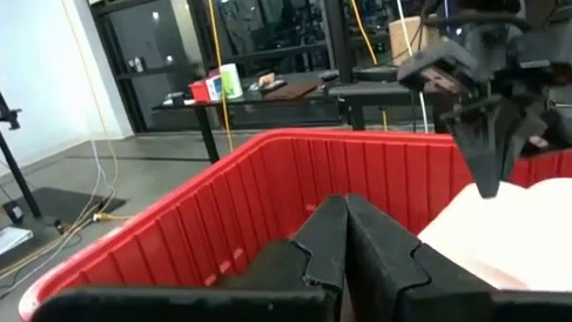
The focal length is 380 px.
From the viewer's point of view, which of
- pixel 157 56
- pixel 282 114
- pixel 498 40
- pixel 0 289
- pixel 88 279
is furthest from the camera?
pixel 157 56

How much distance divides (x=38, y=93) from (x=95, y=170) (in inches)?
49.94

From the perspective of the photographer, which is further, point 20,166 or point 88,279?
point 20,166

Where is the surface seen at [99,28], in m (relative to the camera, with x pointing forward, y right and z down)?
(5.529, -2.680, -1.905)

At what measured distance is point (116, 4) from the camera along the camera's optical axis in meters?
5.227

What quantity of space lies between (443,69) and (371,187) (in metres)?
0.338

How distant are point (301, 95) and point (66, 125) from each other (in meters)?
4.066

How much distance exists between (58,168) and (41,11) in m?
1.944

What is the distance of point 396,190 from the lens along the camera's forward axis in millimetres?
586

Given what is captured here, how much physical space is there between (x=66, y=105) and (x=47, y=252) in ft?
9.008

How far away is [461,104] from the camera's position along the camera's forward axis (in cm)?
31.3

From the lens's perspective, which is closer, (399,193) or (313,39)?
(399,193)

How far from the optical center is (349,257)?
8.6 centimetres

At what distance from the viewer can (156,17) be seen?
5.052 metres

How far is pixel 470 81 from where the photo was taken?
294 mm

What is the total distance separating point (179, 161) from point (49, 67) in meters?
2.227

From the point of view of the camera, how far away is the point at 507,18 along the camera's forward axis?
31.2 centimetres

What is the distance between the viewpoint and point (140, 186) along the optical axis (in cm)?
379.5

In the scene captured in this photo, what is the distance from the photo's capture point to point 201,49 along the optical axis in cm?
486.7

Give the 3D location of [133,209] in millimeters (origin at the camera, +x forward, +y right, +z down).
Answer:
(3335, -1295, 413)

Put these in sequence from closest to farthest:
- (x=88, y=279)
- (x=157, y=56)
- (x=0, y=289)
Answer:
(x=88, y=279) → (x=0, y=289) → (x=157, y=56)

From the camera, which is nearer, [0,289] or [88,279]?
[88,279]

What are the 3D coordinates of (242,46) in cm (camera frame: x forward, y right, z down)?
(463.4, -52.5, -140.3)
